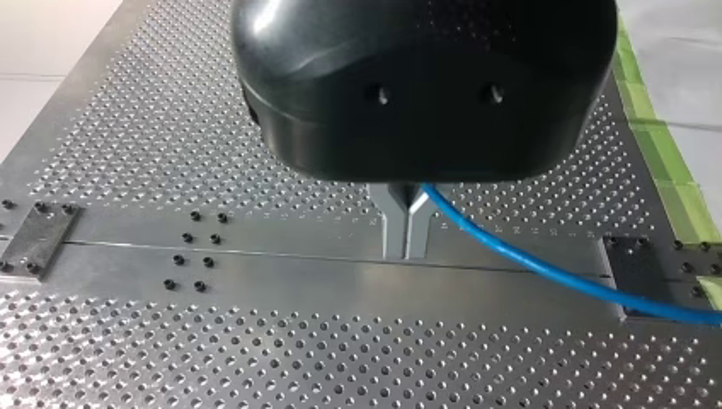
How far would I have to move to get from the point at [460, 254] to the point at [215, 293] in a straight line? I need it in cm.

25.5 cm

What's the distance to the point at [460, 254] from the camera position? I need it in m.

0.549 m

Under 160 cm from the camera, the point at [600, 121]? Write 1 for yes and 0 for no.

1

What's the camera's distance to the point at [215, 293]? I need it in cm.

51.2 cm

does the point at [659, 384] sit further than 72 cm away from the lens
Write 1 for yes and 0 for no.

0

